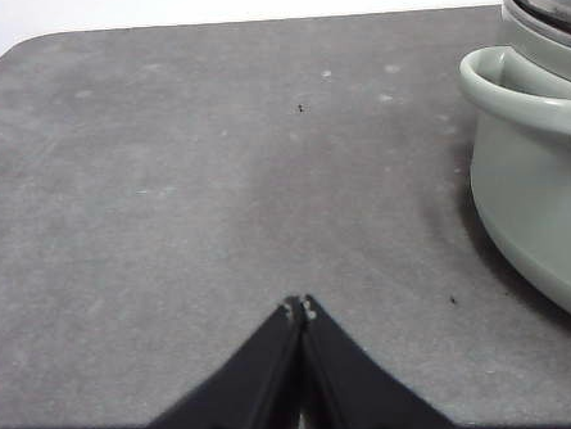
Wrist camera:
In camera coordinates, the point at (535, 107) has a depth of 0.205 m.
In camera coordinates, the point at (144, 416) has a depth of 0.253 m.
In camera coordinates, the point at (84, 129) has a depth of 0.498 m.
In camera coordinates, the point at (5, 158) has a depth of 0.461 m.
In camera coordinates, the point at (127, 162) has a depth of 0.443 m.
